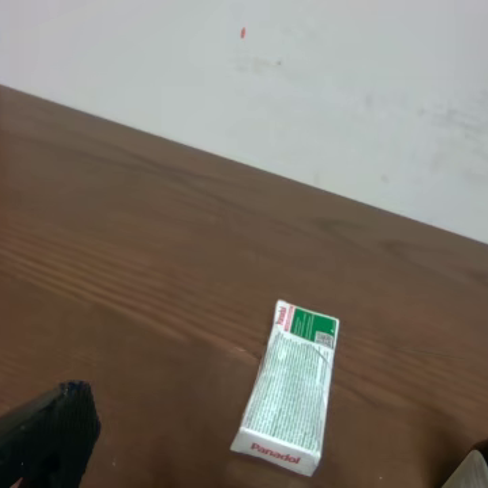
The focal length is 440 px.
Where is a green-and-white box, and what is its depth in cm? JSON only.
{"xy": [281, 434], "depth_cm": 25.0}
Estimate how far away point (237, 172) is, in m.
0.595
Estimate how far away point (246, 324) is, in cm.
35.7
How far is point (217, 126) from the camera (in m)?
0.609
